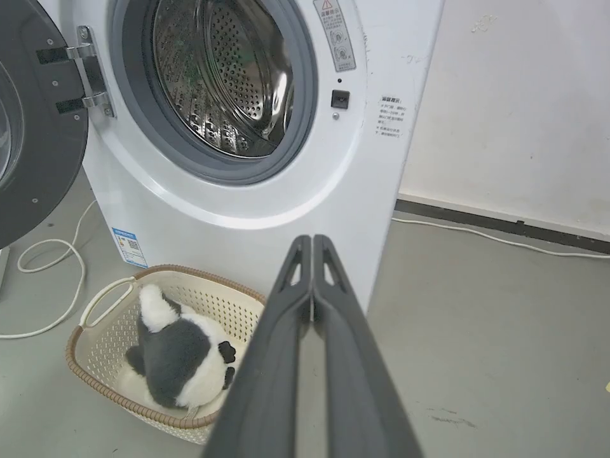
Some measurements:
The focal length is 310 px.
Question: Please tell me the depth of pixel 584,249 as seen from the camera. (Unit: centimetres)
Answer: 90.5

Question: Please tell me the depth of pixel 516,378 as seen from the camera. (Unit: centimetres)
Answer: 60.6

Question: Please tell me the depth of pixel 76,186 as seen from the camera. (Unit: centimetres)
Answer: 111.8

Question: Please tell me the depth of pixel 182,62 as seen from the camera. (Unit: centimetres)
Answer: 58.5

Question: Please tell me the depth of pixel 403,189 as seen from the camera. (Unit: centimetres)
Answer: 99.9

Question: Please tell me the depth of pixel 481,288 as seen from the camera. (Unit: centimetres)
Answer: 79.4

